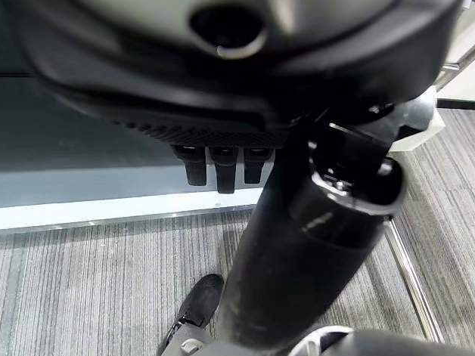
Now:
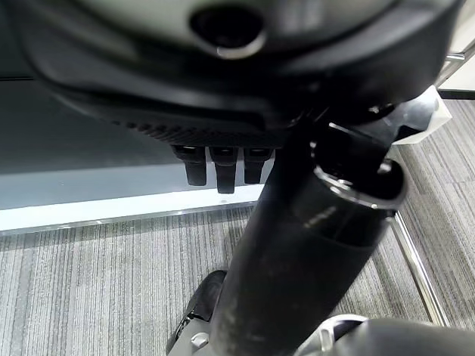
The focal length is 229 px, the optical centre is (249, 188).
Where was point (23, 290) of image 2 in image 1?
[11, 291]
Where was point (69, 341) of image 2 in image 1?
[57, 345]
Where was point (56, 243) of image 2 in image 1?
[46, 244]
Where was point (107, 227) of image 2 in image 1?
[99, 229]
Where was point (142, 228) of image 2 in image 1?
[135, 230]
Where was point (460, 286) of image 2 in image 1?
[451, 292]
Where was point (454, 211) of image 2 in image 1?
[446, 218]
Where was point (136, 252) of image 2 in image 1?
[128, 255]
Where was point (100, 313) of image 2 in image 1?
[89, 316]
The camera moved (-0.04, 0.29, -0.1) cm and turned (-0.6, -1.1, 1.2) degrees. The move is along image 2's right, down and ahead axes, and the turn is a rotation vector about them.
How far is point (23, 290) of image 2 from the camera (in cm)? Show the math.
In image 1: (11, 291)
Lens distortion: small
Corrected for the turn = (11, 291) rotated by (0.6, 1.1, -1.2) degrees = (23, 291)
Disparity in y = 291 − 290 = 1 px, too small to triangulate
Depth by eye ≈ 45.7 cm
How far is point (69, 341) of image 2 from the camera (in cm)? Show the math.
In image 1: (57, 345)
Lens distortion: small
Corrected for the turn = (57, 345) rotated by (0.6, 1.1, -1.2) degrees = (69, 343)
Disparity in y = 343 − 341 = 2 px, too small to triangulate
Depth by eye ≈ 44.1 cm
